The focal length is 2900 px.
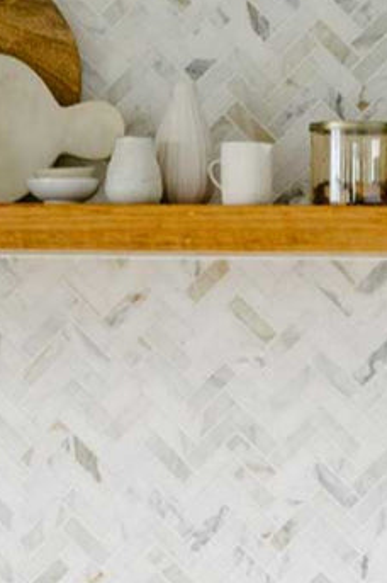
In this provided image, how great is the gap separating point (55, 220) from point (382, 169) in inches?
17.4

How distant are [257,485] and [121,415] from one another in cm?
21

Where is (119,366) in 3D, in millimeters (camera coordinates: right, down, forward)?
(-102, 103, 3996)

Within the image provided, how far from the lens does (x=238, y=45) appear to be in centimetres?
401

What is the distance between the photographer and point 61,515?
3993mm

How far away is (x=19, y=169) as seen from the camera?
12.8 feet

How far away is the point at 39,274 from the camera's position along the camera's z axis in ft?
13.1

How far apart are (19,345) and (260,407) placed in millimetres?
342

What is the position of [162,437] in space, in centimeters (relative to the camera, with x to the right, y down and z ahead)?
(-4, 20, 399)

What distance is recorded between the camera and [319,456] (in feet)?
13.1

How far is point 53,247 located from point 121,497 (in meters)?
0.55

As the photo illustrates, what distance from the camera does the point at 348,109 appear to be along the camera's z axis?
4.01 m

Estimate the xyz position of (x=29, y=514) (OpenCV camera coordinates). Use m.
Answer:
(-0.23, 0.31, 3.99)

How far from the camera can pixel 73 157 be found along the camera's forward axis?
12.9ft

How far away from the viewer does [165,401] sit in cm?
399

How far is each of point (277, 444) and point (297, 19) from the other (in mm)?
586

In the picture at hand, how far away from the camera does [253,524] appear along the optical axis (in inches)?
157

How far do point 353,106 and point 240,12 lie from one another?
203mm
